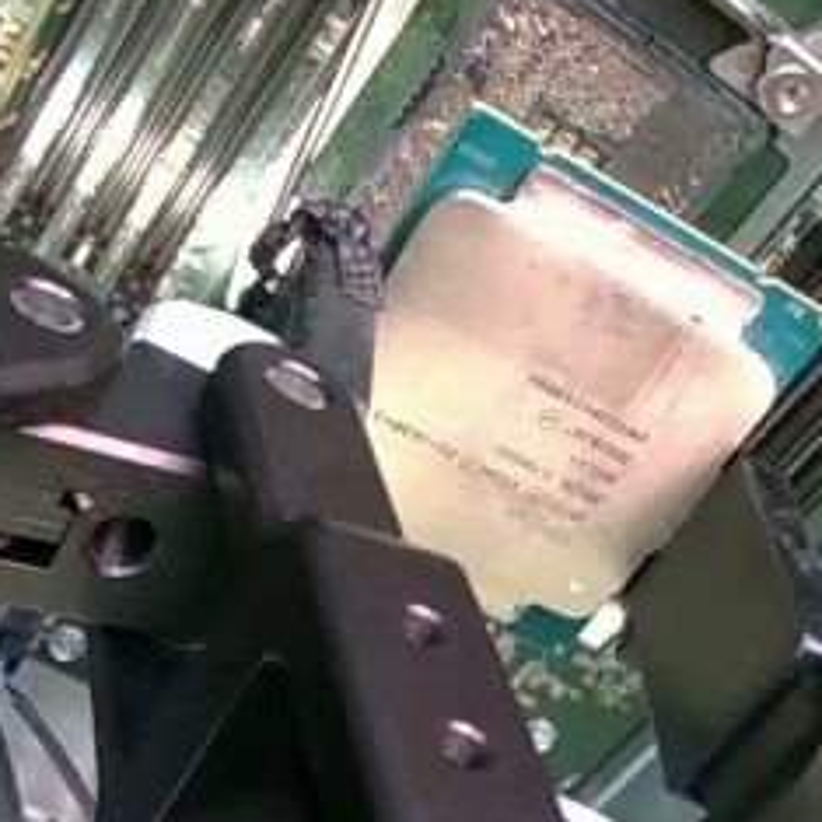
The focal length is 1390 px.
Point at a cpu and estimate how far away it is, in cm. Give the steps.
Position in the image: (599, 365)
Opposite edges: (383, 289), (704, 489)
Apparent span = √((704 − 383)² + (489 − 289)²) = 378 px
Physical span ≈ 4.3 cm
Depth = focal length × physical span ÷ apparent span = 1390 × 4.3 ÷ 378 = 15.8 cm
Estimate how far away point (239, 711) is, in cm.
9.3
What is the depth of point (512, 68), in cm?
22.4
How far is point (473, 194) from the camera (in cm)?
13.9
